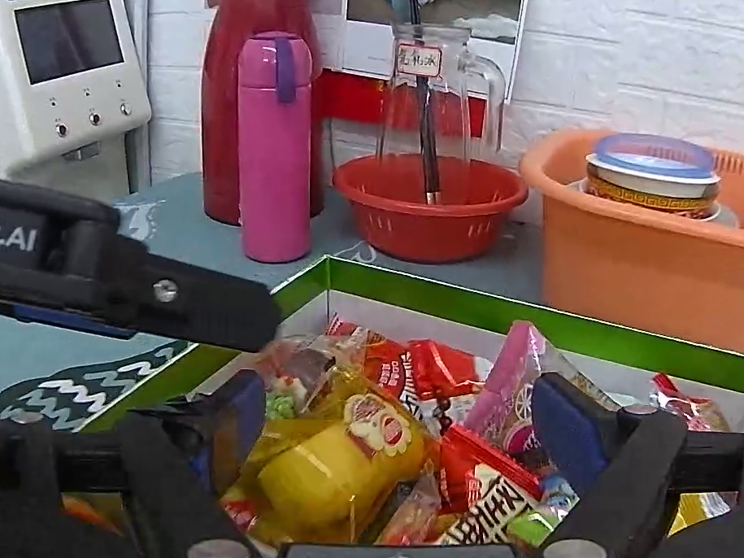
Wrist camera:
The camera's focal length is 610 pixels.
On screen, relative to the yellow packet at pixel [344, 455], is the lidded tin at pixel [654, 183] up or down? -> up
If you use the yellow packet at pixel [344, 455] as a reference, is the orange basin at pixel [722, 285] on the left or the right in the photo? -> right
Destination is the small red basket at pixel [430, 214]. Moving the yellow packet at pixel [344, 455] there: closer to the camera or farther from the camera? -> farther
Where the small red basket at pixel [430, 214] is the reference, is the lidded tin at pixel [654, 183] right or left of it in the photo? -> right
